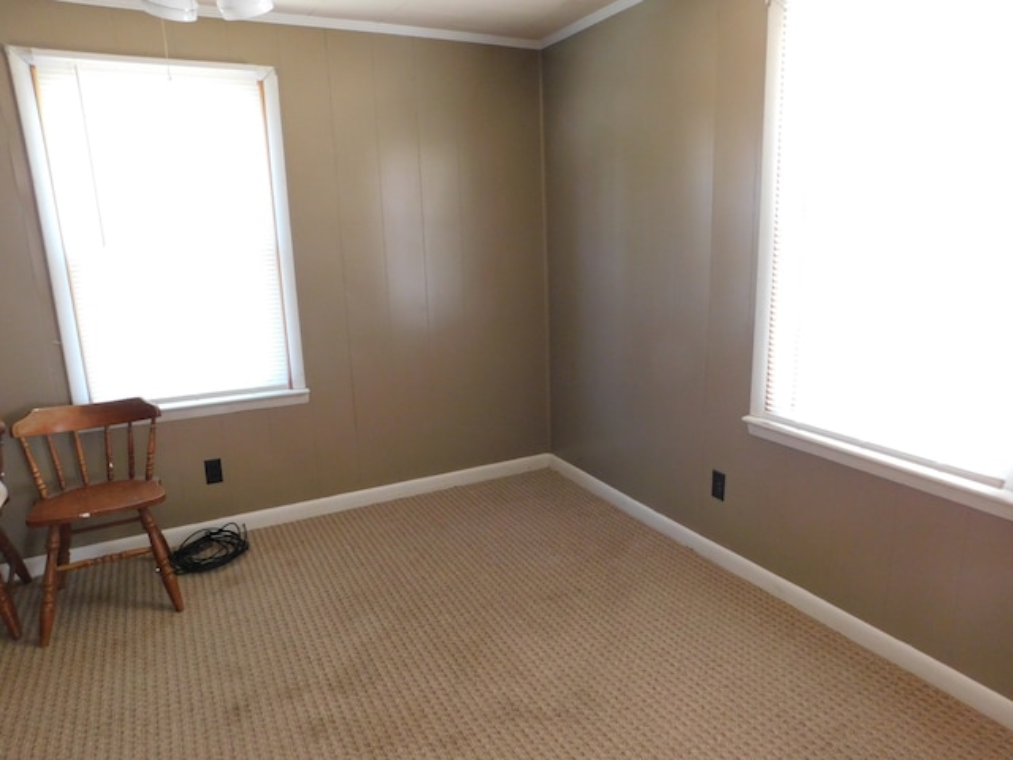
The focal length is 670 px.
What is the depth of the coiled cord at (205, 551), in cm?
290.2
